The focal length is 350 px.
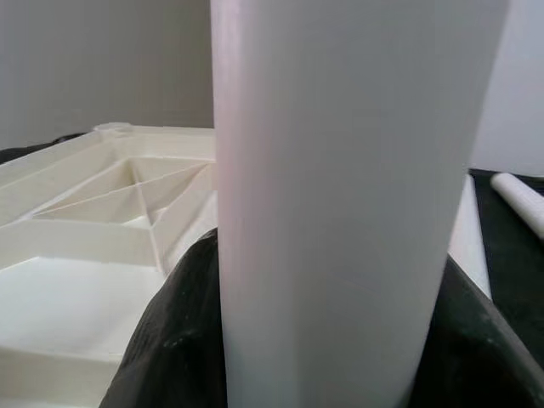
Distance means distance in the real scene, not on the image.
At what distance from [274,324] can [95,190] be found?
31.5 cm

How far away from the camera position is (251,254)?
53 millimetres

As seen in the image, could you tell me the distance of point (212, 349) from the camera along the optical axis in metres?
0.058

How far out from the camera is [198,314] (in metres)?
0.057

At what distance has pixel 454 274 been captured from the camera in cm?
6.3

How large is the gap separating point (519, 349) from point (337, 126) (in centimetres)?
4.7

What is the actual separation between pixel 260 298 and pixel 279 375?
0.014 meters

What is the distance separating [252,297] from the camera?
0.054 meters

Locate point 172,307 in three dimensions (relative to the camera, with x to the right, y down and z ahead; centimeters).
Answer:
(-1.7, 1.9, 5.9)

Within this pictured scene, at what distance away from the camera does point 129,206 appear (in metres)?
0.283

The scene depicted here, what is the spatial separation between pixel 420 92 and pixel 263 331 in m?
0.043

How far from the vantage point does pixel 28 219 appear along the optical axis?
0.241 m

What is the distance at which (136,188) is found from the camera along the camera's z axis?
0.976 ft

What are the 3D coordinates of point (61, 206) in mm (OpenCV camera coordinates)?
(-168, 6, 273)

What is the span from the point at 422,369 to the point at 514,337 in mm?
16

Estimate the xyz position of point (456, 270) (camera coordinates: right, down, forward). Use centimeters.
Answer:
(3.4, 1.3, 6.4)

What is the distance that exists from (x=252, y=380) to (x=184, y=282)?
0.82 inches

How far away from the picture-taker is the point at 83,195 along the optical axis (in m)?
0.307
